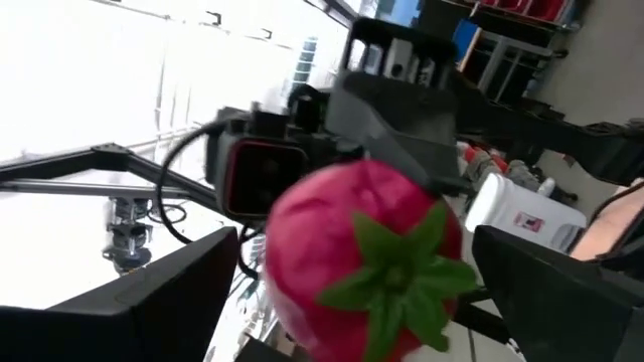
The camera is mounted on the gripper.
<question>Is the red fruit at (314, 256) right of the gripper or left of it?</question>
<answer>Left, that's it.</answer>
